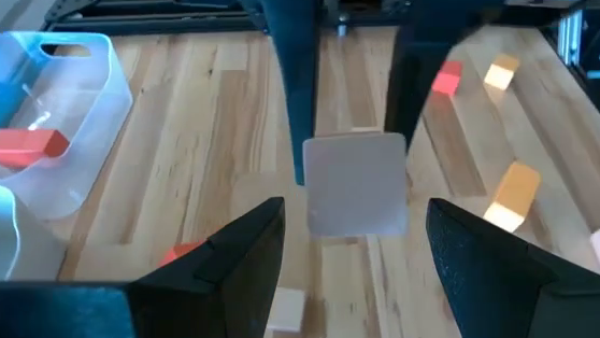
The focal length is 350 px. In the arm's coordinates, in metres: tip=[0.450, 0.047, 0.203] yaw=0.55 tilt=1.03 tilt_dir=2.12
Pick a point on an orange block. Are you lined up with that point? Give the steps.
Orange block: at (18, 146)
Where the gripper would land if it went straight down: (362, 215)
Offset right in the picture ≈ -0.330 m
Offset up in the picture ≈ 0.175 m
Picture right, in the arm's axes = (cos(yaw), sin(yaw)) = (cos(0.55), sin(0.55)) = (0.853, 0.523)
Picture up, in the arm's axes = (-sin(yaw), cos(yaw)) = (-0.523, 0.853)
Move = offset right * picture right + offset up * picture up = -0.330 * (0.853, 0.523) + 0.175 * (-0.523, 0.853) = (-0.373, -0.023) m
Goal = tip + move = (0.450, 0.047) + (-0.373, -0.023) = (0.077, 0.024) m
Distance to move = sqrt((-0.373)^2 + (-0.023)^2) = 0.374 m
Lined up (within 0.02 m)? 0.374 >= 0.02, so no
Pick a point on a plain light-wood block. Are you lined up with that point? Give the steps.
Plain light-wood block: at (515, 194)
Where the gripper would land if it went straight down: (362, 215)
Offset right in the picture ≈ 0.165 m
Offset up in the picture ≈ 0.124 m
Picture right, in the arm's axes = (cos(yaw), sin(yaw)) = (cos(0.55), sin(0.55)) = (0.853, 0.523)
Picture up, in the arm's axes = (-sin(yaw), cos(yaw)) = (-0.523, 0.853)
Move = offset right * picture right + offset up * picture up = 0.165 * (0.853, 0.523) + 0.124 * (-0.523, 0.853) = (0.076, 0.192) m
Goal = tip + move = (0.450, 0.047) + (0.076, 0.192) = (0.526, 0.239) m
Distance to move = sqrt(0.076^2 + 0.192^2) = 0.206 m
Lined up (within 0.02 m)? 0.206 >= 0.02, so no
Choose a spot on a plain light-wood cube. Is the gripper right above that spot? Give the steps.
Plain light-wood cube: at (505, 65)
Where the gripper would land if it went straight down: (362, 215)
Offset right in the picture ≈ 0.218 m
Offset up in the picture ≈ 0.321 m
Picture right, in the arm's axes = (cos(yaw), sin(yaw)) = (cos(0.55), sin(0.55)) = (0.853, 0.523)
Picture up, in the arm's axes = (-sin(yaw), cos(yaw)) = (-0.523, 0.853)
Move = offset right * picture right + offset up * picture up = 0.218 * (0.853, 0.523) + 0.321 * (-0.523, 0.853) = (0.018, 0.388) m
Goal = tip + move = (0.450, 0.047) + (0.018, 0.388) = (0.468, 0.435) m
Distance to move = sqrt(0.018^2 + 0.388^2) = 0.388 m
Lined up (within 0.02 m)? 0.388 >= 0.02, so no
